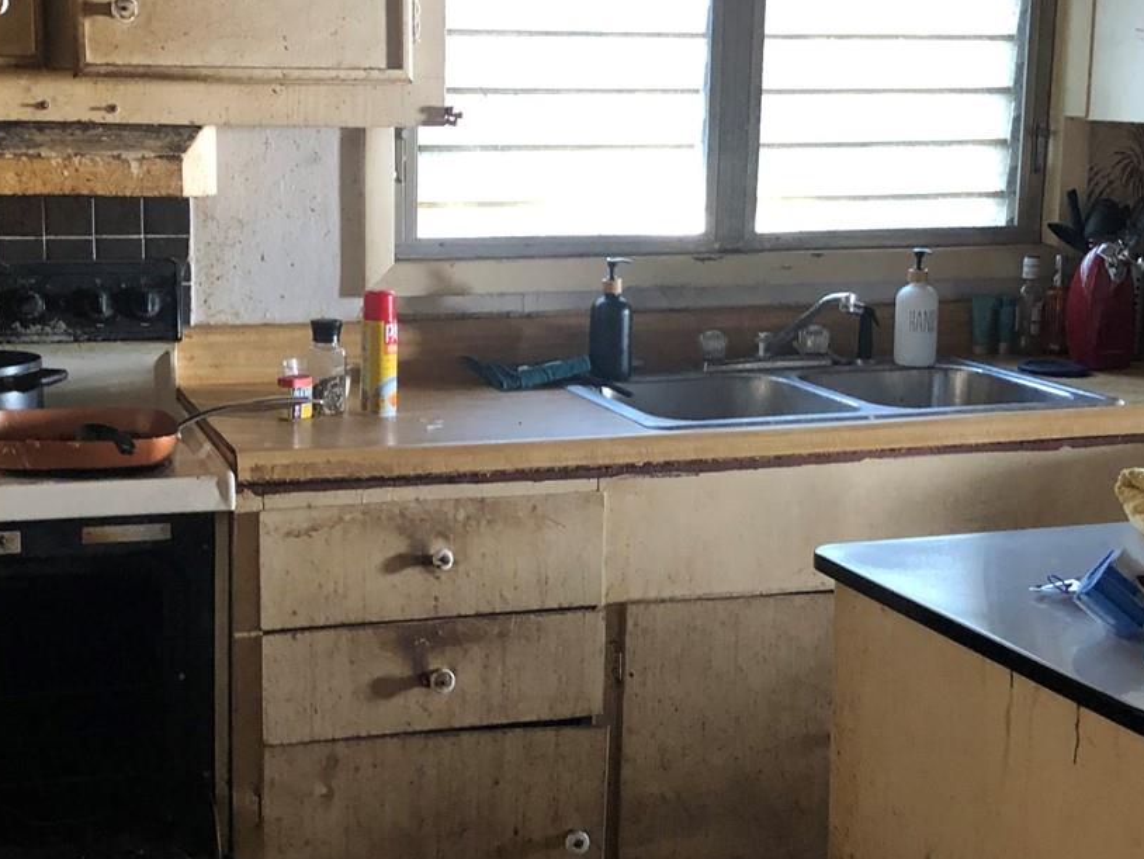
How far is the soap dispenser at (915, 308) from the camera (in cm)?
328.9
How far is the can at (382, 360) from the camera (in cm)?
286.8
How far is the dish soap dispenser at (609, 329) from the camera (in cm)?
322.9
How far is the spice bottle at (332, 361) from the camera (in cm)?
288.7
